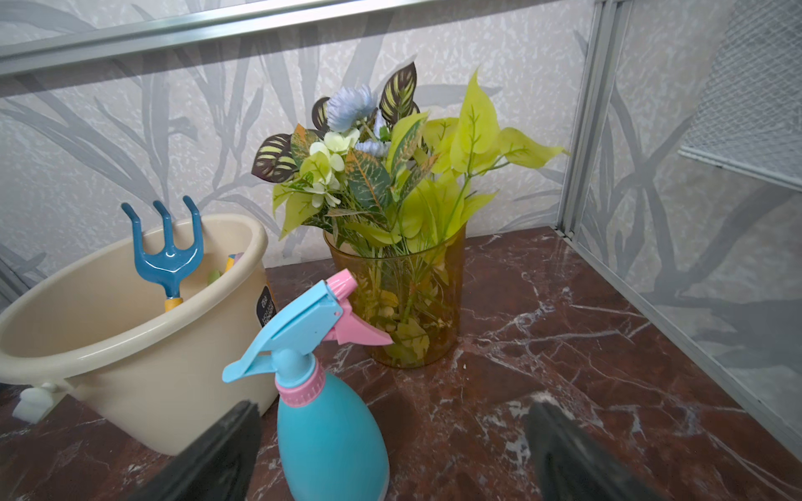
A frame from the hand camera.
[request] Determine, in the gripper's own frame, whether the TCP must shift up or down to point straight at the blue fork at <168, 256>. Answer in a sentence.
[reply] In the tool frame, pointing straight at the blue fork at <168, 256> requires the gripper to move down.
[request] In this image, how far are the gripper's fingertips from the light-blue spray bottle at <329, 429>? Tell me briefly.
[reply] 0.127 m in a straight line.
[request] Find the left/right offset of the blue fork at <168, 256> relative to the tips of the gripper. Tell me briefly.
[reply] Just about 0.267 m to the left.
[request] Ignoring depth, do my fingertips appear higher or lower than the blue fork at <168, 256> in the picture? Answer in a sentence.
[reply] In the picture, the fingertips appear lower than the blue fork at <168, 256>.
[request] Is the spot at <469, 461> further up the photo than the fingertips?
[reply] No.
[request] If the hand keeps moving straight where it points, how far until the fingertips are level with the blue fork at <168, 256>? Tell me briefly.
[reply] 0.232 m forward.
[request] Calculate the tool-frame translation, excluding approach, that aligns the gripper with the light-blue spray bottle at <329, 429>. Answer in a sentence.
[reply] Go 0.044 m to the left and 0.103 m down.
